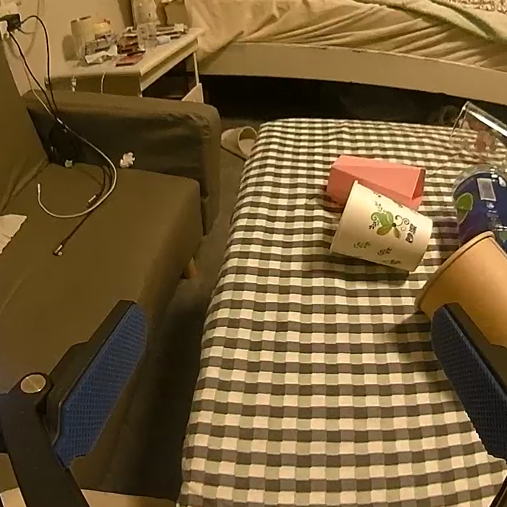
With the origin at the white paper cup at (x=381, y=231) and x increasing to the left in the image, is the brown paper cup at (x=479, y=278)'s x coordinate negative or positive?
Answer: negative
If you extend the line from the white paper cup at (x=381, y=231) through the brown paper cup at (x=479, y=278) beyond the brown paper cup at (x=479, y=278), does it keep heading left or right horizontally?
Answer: right
